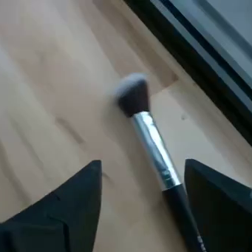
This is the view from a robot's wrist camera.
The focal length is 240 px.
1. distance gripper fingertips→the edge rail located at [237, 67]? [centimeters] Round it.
10
